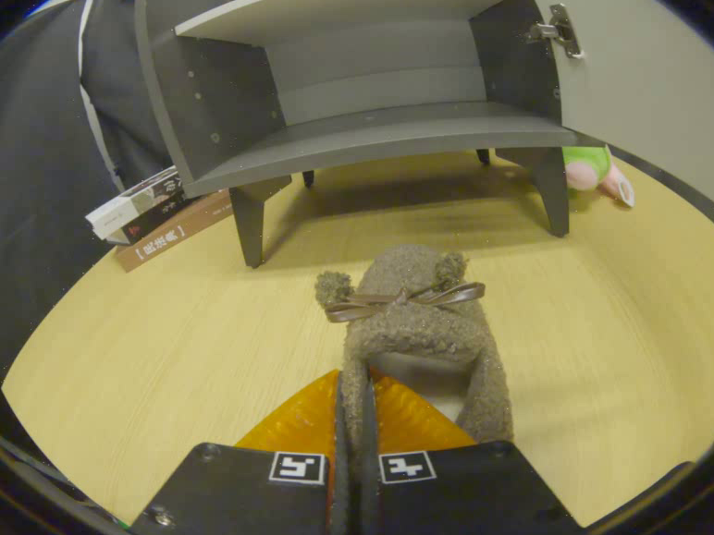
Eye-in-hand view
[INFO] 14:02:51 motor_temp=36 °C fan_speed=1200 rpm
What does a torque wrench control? How tightly a fastener is turned
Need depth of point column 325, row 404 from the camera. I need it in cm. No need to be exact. Point column 325, row 404 sits about 12 centimeters away.
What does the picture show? A gripper holds a fuzzy brown item with a bow on a light wooden table, in front of an open grey cabinet with books and a green and pink item nearby.
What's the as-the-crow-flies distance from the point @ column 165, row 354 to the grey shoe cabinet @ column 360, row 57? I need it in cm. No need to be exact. The distance is about 55 centimeters.
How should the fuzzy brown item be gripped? Pinch a fold of the soft fabric gently and avoid pulling on the ribbon bow.
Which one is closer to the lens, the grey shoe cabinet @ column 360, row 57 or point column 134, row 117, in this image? Going with the grey shoe cabinet @ column 360, row 57.
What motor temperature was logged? The logged motor temperature was 36 °C.
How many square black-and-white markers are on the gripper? Two
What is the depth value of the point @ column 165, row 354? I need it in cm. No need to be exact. 25 centimeters, roughly.
